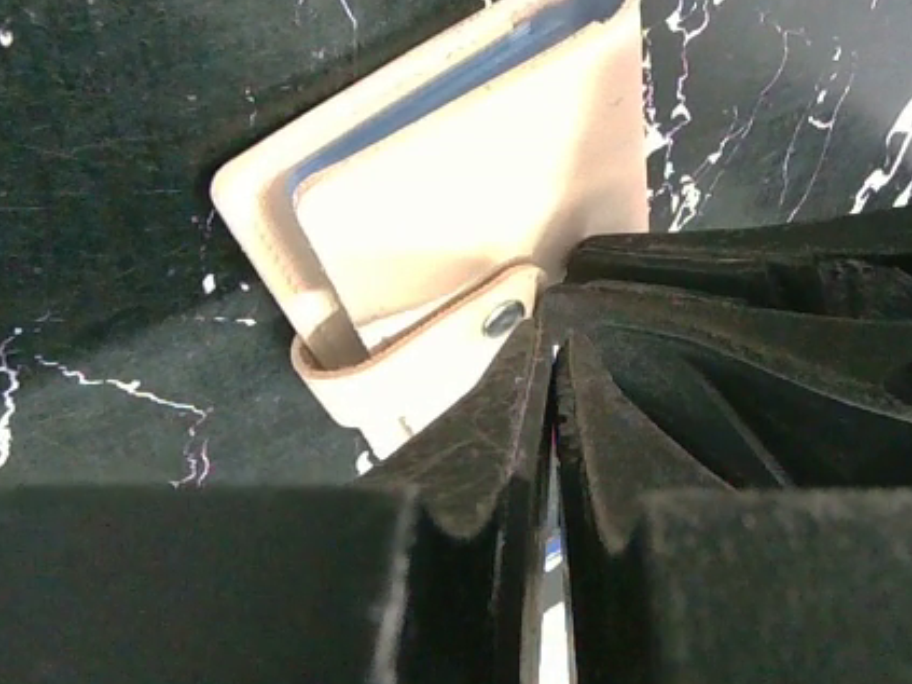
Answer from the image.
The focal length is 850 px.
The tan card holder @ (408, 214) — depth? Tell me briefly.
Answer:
Looking through the camera, the tan card holder @ (408, 214) is about 13.8 cm away.
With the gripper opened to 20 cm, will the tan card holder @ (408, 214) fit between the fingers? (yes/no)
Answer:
Yes
